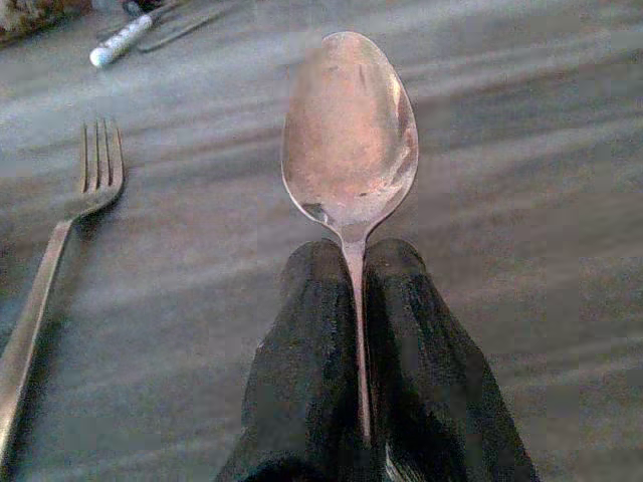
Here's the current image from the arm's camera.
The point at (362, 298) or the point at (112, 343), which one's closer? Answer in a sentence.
The point at (362, 298) is nearer.
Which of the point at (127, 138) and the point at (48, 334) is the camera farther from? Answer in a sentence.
That would be the point at (127, 138).
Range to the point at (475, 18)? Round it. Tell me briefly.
23 cm or so.
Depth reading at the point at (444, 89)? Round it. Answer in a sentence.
The camera is 19 cm from the point at (444, 89).
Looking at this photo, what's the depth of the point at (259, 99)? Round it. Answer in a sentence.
That's 22 cm.
